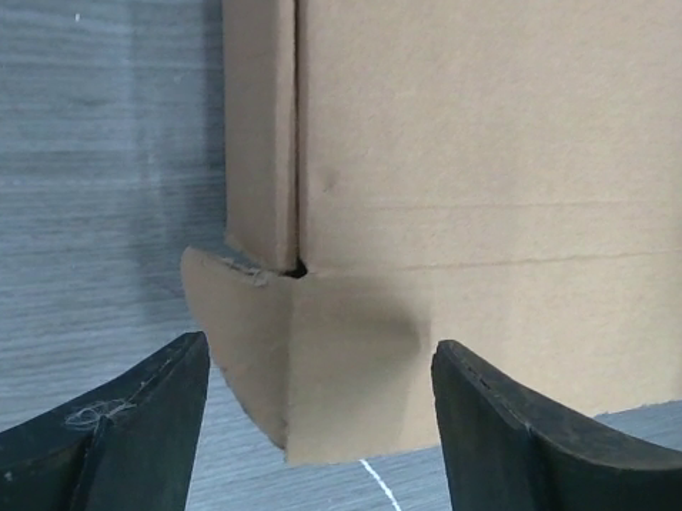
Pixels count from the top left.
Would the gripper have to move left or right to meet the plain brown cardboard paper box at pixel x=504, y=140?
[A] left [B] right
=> B
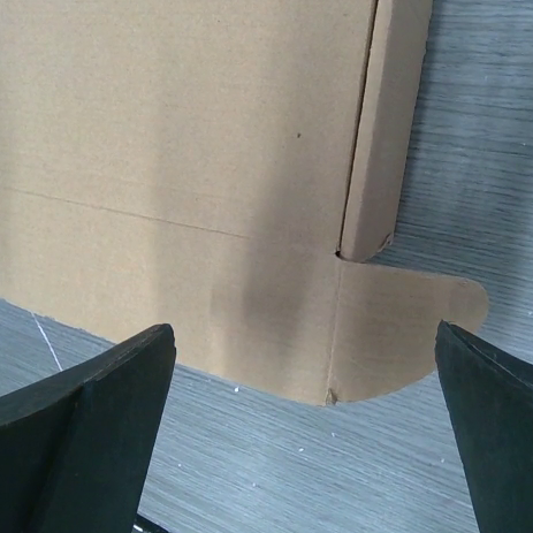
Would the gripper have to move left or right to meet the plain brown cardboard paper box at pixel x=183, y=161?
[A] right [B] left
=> B
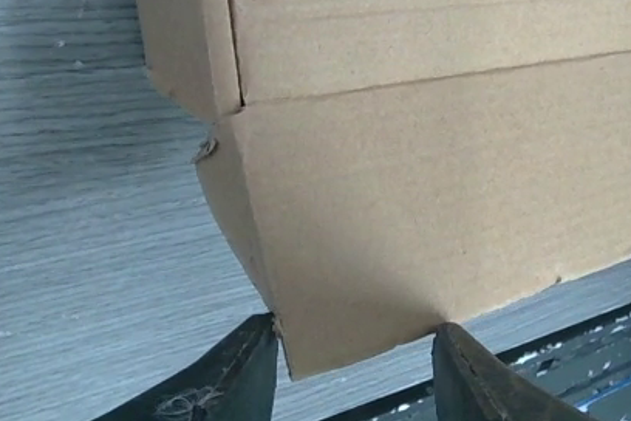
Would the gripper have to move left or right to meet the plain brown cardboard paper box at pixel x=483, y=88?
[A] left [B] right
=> B
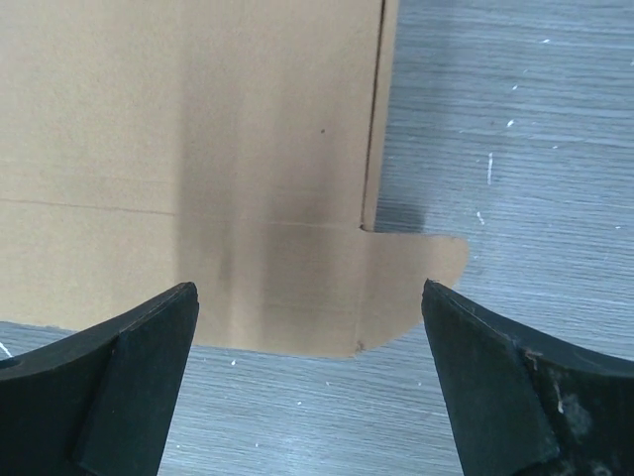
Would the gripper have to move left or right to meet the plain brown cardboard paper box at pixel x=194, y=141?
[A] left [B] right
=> A
